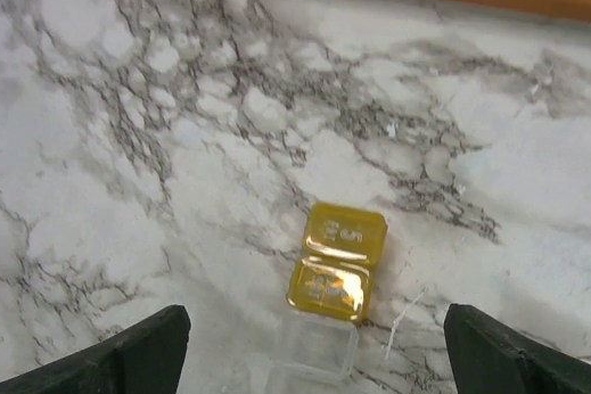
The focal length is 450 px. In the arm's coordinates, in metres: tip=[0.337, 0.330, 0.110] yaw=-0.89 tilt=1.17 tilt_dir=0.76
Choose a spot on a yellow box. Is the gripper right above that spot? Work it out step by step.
Yellow box: pixel (349, 234)
Going straight down, the gripper lands at: (351, 339)
Offset right in the picture ≈ 0.002 m
Offset up in the picture ≈ 0.053 m
Picture right, in the arm's axes = (cos(yaw), sin(yaw)) = (cos(-0.89), sin(-0.89)) = (0.629, -0.777)
Picture up, in the arm's axes = (-sin(yaw), cos(yaw)) = (0.777, 0.629)
Move = offset right * picture right + offset up * picture up = 0.002 * (0.629, -0.777) + 0.053 * (0.777, 0.629) = (0.042, 0.032) m
Goal = tip + move = (0.337, 0.330) + (0.042, 0.032) = (0.379, 0.362) m
Length of the move = sqrt(0.042^2 + 0.032^2) = 0.053 m
Lined up (within 0.02 m)? 0.053 >= 0.02, so no
